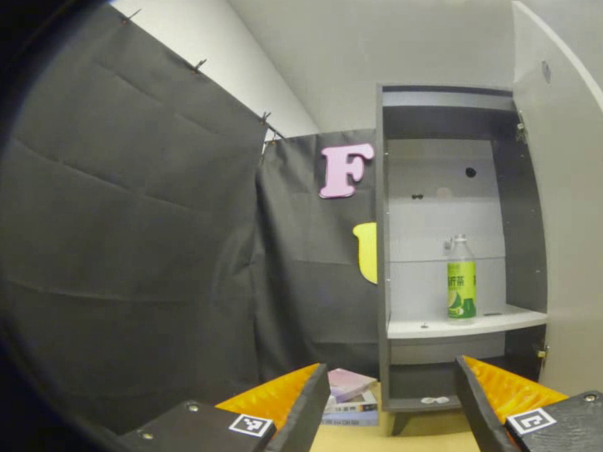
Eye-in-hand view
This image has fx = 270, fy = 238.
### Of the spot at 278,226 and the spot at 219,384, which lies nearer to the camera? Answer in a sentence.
The spot at 219,384 is closer to the camera.

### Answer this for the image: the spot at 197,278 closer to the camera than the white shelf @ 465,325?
No

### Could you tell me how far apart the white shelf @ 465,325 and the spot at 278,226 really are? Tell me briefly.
Approximately 1.009 meters.

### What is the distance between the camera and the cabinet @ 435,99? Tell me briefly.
Roughly 0.552 meters from the viewpoint.

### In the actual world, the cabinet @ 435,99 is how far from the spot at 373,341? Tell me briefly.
About 1.017 meters, straight-line.

